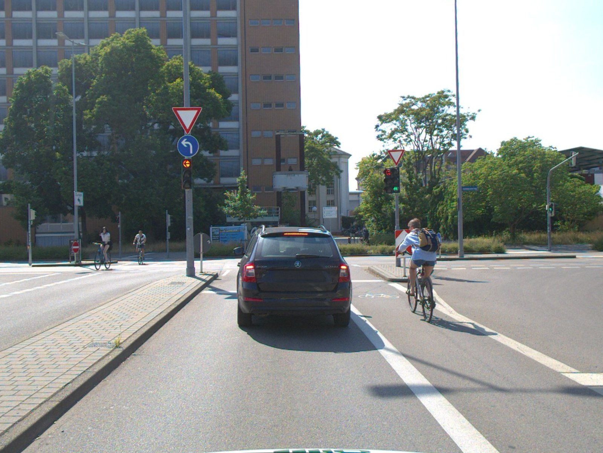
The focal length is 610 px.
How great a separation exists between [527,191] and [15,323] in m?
41.6

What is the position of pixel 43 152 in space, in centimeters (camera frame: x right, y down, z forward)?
(-2228, -607, 5203)

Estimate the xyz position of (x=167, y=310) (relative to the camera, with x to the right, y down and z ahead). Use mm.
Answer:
(-2247, 1334, 10183)

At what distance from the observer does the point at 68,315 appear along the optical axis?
10.4m

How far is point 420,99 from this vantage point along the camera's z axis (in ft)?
238

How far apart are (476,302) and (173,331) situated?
6.51 metres

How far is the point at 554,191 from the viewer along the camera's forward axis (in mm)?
45677

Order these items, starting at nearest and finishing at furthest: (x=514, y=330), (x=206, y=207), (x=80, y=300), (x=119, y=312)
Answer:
(x=514, y=330), (x=119, y=312), (x=80, y=300), (x=206, y=207)

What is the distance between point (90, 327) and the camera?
27.3 ft

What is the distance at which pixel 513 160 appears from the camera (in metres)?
47.6

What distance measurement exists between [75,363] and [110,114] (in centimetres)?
4919

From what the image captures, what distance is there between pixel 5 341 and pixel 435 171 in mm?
70608

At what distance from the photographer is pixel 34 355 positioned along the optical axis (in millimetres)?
6476

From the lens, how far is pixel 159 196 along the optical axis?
54958 mm

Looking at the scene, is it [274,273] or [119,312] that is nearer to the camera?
[274,273]

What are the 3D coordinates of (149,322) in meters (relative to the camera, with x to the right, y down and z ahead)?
(-2.20, 1.33, 8.78)

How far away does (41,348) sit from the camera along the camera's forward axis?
22.6 ft

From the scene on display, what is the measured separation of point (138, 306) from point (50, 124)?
4673 centimetres

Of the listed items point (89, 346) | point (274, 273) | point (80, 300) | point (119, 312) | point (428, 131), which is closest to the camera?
point (89, 346)

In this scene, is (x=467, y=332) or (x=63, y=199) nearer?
(x=467, y=332)

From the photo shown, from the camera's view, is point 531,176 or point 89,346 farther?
point 531,176

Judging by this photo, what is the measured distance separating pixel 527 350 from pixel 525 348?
17 cm

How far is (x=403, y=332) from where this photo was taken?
351 inches
